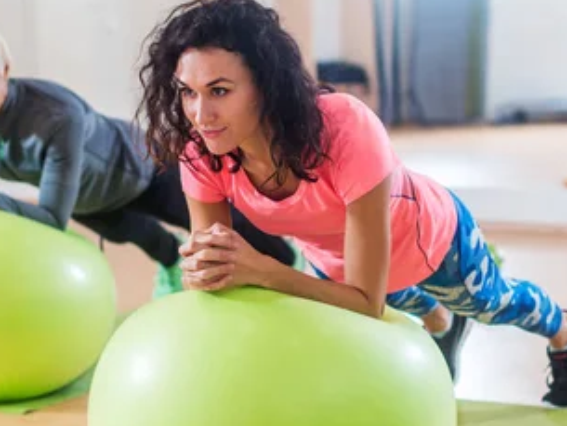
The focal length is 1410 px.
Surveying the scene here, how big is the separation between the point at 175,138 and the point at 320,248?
0.43m

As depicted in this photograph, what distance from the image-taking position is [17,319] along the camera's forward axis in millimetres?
3262

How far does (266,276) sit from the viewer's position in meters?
2.38

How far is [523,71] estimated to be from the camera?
20.8 feet

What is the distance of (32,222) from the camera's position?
3404mm

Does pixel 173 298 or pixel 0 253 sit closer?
pixel 173 298

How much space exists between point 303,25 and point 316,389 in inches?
180

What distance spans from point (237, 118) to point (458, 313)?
102 cm

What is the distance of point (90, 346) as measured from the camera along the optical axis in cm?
349

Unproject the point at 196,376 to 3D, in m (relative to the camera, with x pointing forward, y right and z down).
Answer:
(2.24, -0.14, 0.26)

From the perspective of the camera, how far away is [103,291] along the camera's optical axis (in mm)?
3507

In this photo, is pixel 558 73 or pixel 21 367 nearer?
pixel 21 367

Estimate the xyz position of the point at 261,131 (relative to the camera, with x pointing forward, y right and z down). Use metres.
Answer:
(2.39, -0.04, -0.14)

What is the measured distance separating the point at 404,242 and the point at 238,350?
1.94 feet

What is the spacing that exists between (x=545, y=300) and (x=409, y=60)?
3462 millimetres

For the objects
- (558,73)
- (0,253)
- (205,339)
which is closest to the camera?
(205,339)

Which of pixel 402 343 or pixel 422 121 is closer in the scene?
pixel 402 343

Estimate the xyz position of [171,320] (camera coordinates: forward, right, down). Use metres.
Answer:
(2.33, -0.18, 0.18)

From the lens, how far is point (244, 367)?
7.30 feet

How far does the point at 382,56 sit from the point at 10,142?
3294 millimetres

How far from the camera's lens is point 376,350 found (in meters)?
2.31

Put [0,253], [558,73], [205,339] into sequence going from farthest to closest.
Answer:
[558,73] > [0,253] > [205,339]

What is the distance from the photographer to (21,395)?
11.2 ft
